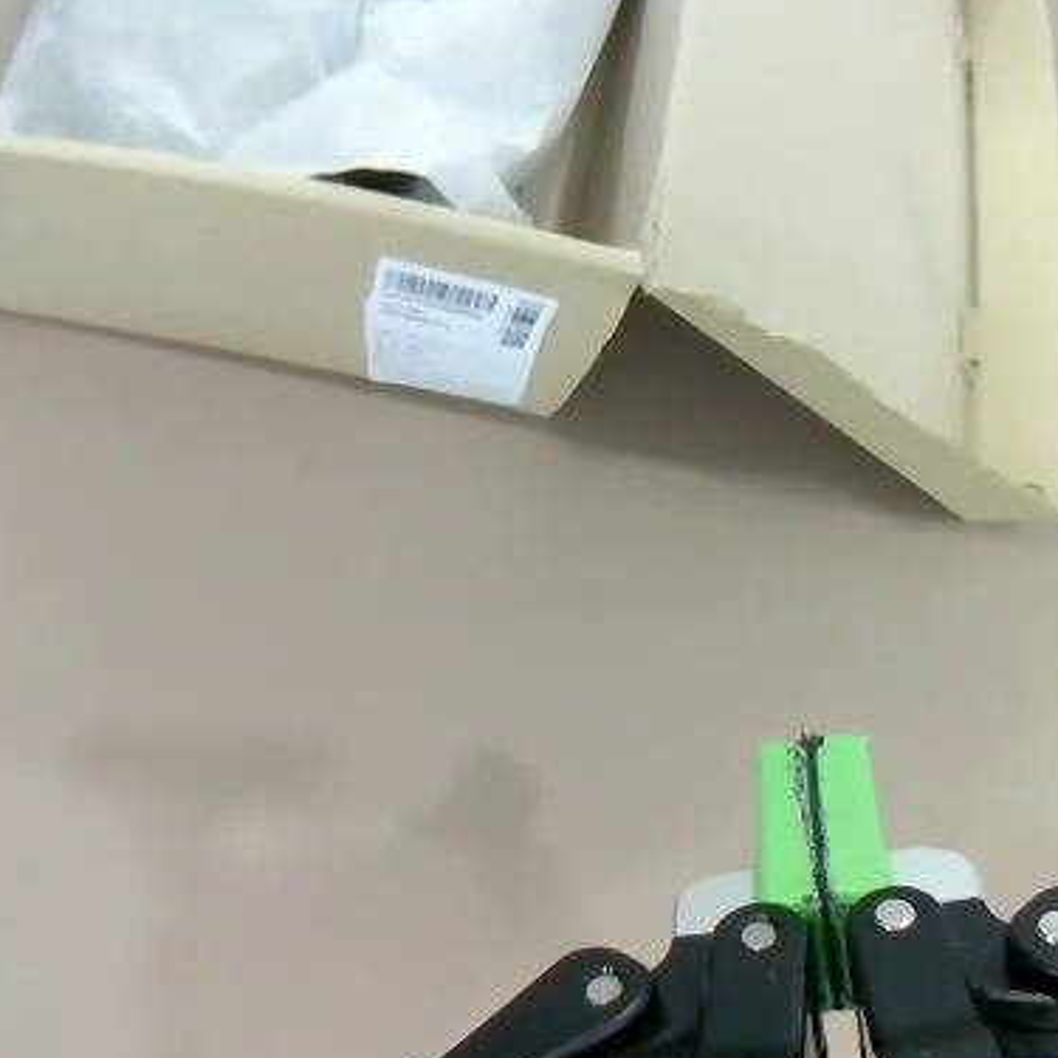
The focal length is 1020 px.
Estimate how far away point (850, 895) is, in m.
0.12
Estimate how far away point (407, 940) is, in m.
0.31
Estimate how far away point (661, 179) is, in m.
0.25
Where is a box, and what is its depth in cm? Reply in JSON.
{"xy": [173, 227], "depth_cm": 23.9}
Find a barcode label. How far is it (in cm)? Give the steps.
Location: (458, 325)
Edges: (362, 315), (535, 355)
Size in the image = sqrt((535 - 362)^2 + (355 - 315)^2) = 178 px
Real size: about 5.1 cm
Depth = focal length * real size / size in the image = 1020 * 5.1 / 178 = 29.2 cm
